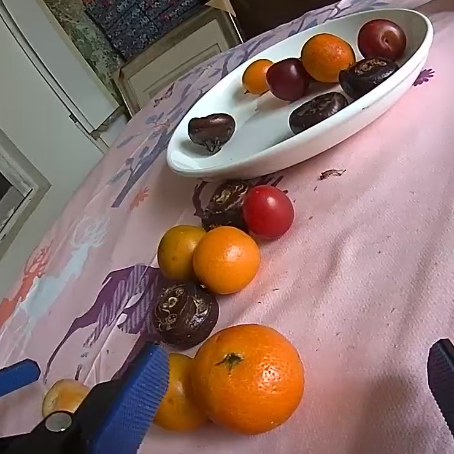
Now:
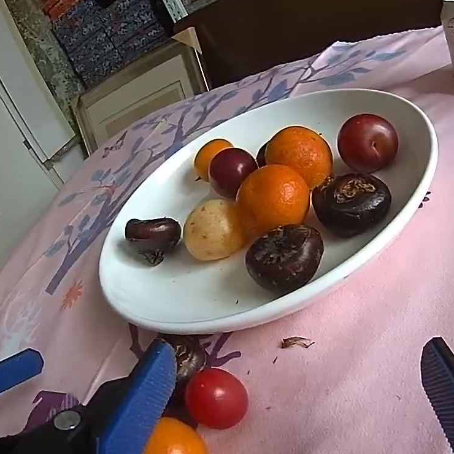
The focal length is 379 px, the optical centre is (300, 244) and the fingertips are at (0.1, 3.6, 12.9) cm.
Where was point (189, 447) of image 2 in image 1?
[243, 247]
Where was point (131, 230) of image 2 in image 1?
[193, 125]
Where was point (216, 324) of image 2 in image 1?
[269, 153]
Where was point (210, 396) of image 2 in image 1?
[264, 203]
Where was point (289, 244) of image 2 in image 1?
[322, 101]
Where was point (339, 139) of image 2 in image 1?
[358, 39]
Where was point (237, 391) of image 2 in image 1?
[286, 203]
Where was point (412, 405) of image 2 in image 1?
[423, 196]
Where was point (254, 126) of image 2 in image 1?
[290, 47]
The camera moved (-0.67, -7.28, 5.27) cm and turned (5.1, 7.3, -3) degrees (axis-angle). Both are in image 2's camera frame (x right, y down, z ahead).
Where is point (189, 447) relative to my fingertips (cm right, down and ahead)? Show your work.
Match in image 1: (243, 247)
Lens distortion: too large to triangulate
Depth by eye ≈ 13.8 cm
Right of the camera ≈ -4.7 cm
Down from the camera ≈ 8.6 cm
Offset = (right, down, depth) - fingertips = (-4.7, 8.6, 13.8) - (0.1, 3.6, 12.9) = (-4.8, 5.0, 0.9) cm
If I closed now, would that point be between the fingertips? no
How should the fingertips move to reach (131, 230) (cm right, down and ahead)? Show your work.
Match in image 1: (193, 125)
Lens distortion: too large to triangulate
Depth by eye ≈ 25.3 cm
Right of the camera ≈ -12.1 cm
Down from the camera ≈ -1.0 cm
Offset = (right, down, depth) - fingertips = (-12.1, -1.0, 25.3) - (0.1, 3.6, 12.9) = (-12.2, -4.6, 12.4) cm
If I closed now, would that point be between the fingertips? no
